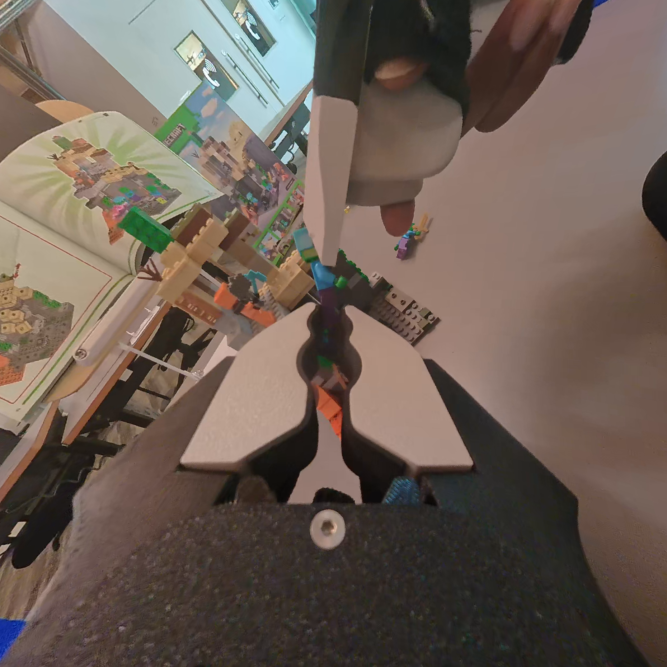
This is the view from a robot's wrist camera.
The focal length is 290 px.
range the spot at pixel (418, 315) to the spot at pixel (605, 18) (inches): 15.2
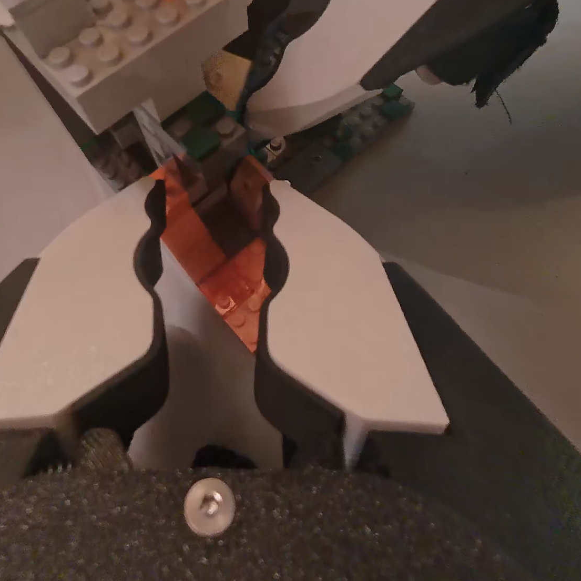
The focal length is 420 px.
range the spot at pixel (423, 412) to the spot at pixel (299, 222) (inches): 2.0
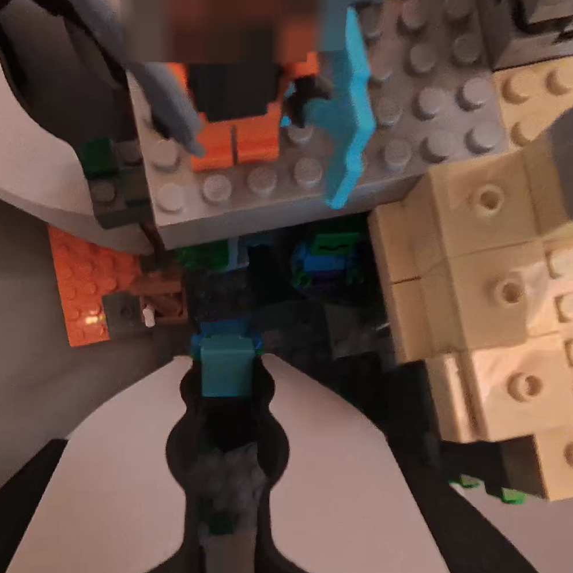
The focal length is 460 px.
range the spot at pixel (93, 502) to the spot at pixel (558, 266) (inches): 3.5
